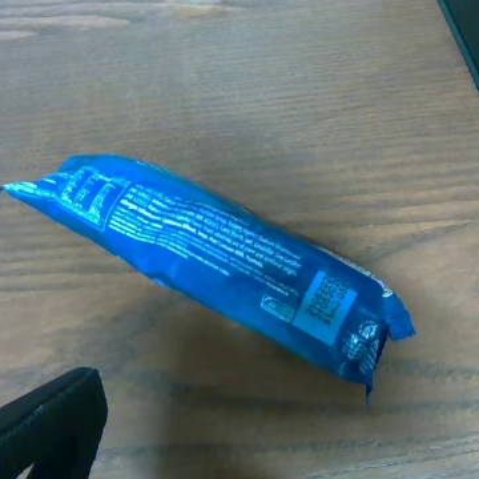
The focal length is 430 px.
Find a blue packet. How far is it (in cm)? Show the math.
Location: (194, 241)
Edges: (59, 170), (384, 340)
Apparent size = √((384 − 59)² + (340 − 170)²) = 367 px
Real size ≈ 15.5 cm
Depth = focal length × real size ÷ apparent size = 430 × 15.5 ÷ 367 = 18.2 cm
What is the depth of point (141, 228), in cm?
18.0
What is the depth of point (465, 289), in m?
0.21
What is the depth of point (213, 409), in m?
0.18
